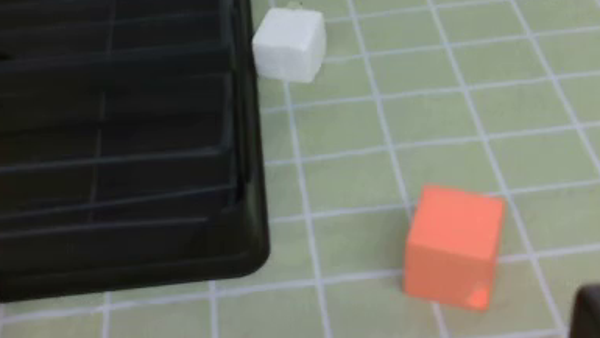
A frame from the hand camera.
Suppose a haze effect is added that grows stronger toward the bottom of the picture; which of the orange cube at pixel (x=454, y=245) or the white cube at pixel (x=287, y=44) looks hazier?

The orange cube.

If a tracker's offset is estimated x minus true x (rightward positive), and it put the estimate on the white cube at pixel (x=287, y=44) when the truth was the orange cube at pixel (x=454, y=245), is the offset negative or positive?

Negative.

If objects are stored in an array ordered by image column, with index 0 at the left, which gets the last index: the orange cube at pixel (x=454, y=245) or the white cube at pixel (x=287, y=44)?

The orange cube.

